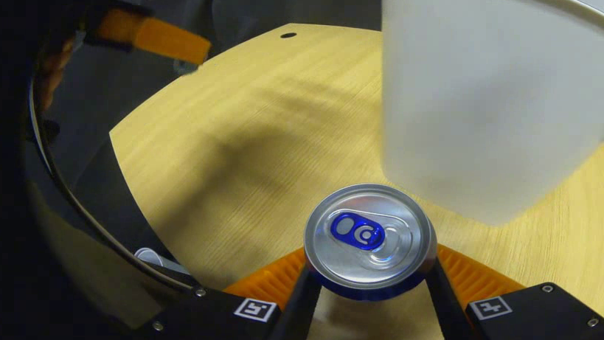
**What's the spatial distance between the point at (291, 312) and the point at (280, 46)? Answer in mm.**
That's roughly 723 mm.

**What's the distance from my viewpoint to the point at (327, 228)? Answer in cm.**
Its depth is about 11.8 cm.

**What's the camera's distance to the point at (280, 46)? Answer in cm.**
Maybe 62.0 cm.

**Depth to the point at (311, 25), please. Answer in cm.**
I'd say 68.5 cm.

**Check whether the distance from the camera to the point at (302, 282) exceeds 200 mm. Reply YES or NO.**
NO

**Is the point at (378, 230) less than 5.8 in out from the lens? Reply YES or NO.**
YES

